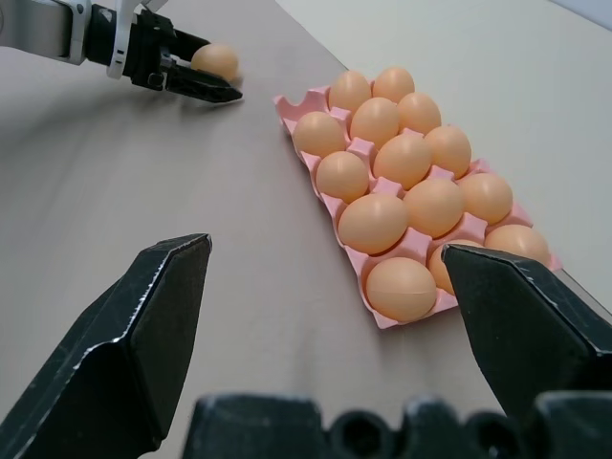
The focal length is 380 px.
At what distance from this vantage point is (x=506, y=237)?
0.799ft

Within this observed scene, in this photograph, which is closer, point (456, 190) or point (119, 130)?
point (456, 190)

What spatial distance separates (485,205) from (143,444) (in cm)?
25.1

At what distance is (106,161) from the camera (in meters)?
0.33

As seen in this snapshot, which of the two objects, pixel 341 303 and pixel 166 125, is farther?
pixel 166 125

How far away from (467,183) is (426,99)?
0.307ft

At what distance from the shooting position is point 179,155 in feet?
1.11

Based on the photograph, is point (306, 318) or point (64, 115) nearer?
point (306, 318)

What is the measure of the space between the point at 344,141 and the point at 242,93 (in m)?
0.15

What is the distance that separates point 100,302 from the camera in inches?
2.49

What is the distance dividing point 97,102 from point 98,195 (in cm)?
13.5

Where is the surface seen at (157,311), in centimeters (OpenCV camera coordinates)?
(-2.5, 1.4, 6.5)

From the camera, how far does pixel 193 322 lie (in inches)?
3.42

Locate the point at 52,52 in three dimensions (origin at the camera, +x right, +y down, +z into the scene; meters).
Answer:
(-0.207, -0.148, 0.308)

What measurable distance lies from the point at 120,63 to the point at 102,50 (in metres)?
0.02

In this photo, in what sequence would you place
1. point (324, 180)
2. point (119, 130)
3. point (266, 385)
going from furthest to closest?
point (119, 130)
point (324, 180)
point (266, 385)

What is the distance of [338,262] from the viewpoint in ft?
0.91

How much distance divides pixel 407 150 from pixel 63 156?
291 millimetres

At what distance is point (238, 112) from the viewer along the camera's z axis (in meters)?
0.38

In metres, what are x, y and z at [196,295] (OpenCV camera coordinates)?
(-0.025, 0.016, 0.090)

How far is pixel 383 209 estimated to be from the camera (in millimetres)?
241

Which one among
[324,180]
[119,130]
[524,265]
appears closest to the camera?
[524,265]

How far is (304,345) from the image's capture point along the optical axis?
0.767 ft
